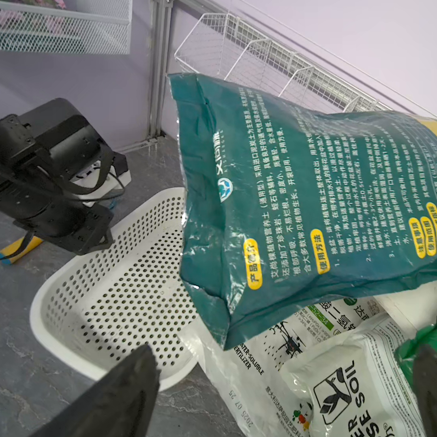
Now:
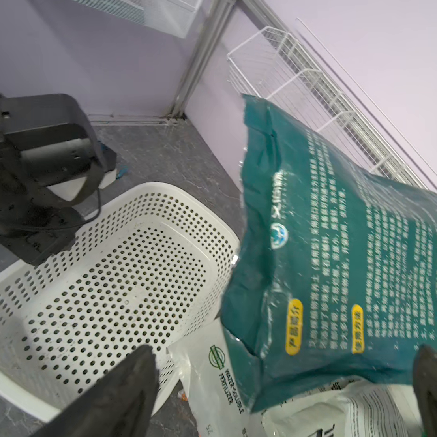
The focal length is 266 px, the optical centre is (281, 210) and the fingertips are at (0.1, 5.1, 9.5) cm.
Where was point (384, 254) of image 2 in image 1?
[335, 176]
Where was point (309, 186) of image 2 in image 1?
[246, 136]
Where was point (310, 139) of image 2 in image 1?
[243, 94]
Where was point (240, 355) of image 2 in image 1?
[201, 299]
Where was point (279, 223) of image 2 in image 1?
[223, 177]
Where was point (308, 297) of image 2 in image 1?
[261, 233]
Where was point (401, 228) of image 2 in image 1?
[349, 147]
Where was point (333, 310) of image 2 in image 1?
[290, 239]
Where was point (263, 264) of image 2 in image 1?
[216, 219]
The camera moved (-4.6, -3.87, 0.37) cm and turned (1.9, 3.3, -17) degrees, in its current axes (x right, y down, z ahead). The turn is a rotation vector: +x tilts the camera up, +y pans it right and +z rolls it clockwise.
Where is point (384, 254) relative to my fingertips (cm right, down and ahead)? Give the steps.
Same point in image 1: (335, 176)
Lens distortion: small
Without the rotation = (335, 176) rotated by (-1.9, -3.3, 17) degrees = (325, 200)
Disparity in x = 325 - 384 = -59 px
Pixels from centre = 325 - 281 = 44 px
Depth = (focal length × move right - pixels from centre × move ahead) / disparity = (266 × (-4.6) - 44 × 0.37) / (-59) = (-1223.6 - 16.28) / (-59) = -1239.88 / (-59) = 21.0 cm
Right of the camera ≈ 8.1 cm
Down from the camera ≈ 3.2 cm
Offset = (right, down, depth) - fingertips = (8.1, 3.2, 21.0) - (0.1, 5.1, 9.5) = (8.0, -1.9, 11.5) cm
Would closing now pinch that exact spot? no
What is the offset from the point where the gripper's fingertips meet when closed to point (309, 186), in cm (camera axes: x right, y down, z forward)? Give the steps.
Same point in image 1: (246, 136)
Lens distortion: small
Without the rotation = (246, 136) rotated by (-1.9, -3.3, 17) degrees = (253, 136)
Disparity in x = 253 - 309 = -56 px
Pixels from centre = 253 - 281 = -28 px
Depth = (focal length × move right - pixels from centre × move ahead) / disparity = (266 × (-4.6) - (-28) × 0.37) / (-56) = (-1223.6 - (-10.36)) / (-56) = -1213.24 / (-56) = 21.7 cm
Right of the camera ≈ 2.2 cm
Down from the camera ≈ -1.8 cm
Offset = (right, down, depth) - fingertips = (2.2, -1.8, 21.7) - (0.1, 5.1, 9.5) = (2.1, -6.9, 12.2) cm
Would closing now pinch that exact spot? no
